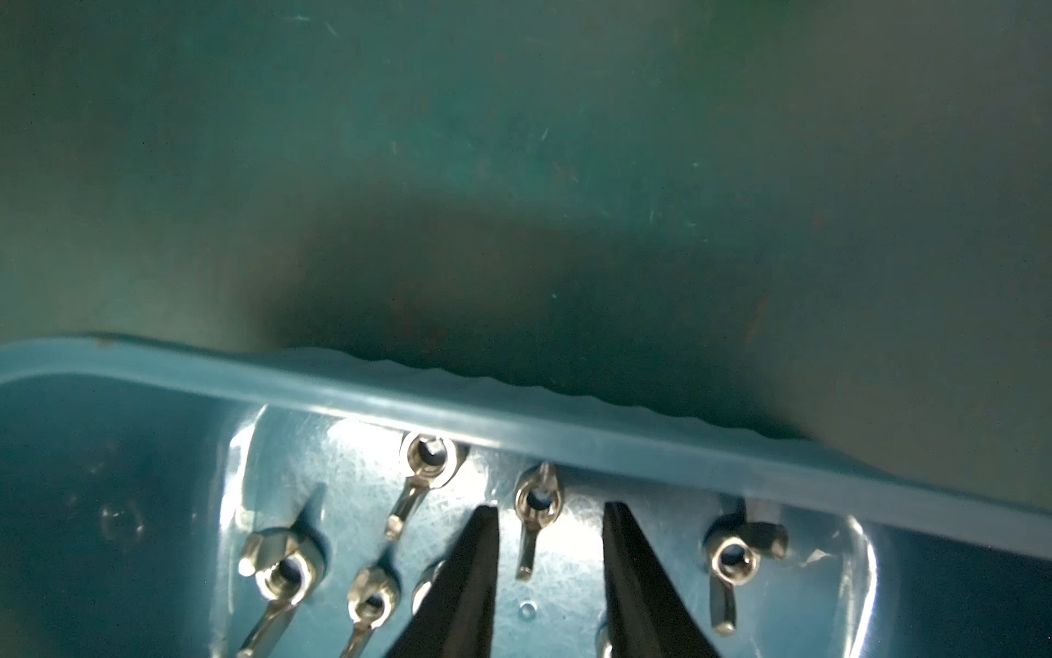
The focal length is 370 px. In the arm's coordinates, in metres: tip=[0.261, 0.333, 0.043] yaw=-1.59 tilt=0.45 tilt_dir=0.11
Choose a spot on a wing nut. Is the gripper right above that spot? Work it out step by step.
Wing nut: at (536, 501)
Spot straight below the gripper: (545, 491)
Offset right in the image ≈ -0.003 m
Offset up in the image ≈ -0.005 m
Image right, in the arm's axes = (cos(yaw), sin(yaw)) = (cos(-1.59), sin(-1.59)) = (-0.019, -1.000)
Image up, in the arm's axes = (-sin(yaw), cos(yaw)) = (1.000, -0.019)
Move = offset right · image right + offset up · image up = -0.003 · (-0.019, -1.000) + (-0.005) · (1.000, -0.019) = (-0.005, 0.003) m
Target = tip + move = (0.261, 0.333) + (-0.005, 0.003) = (0.256, 0.336) m
Distance to move = √((-0.005)² + 0.003²) = 0.006 m
Lined up (within 0.02 m)? 0.006 < 0.02, so yes
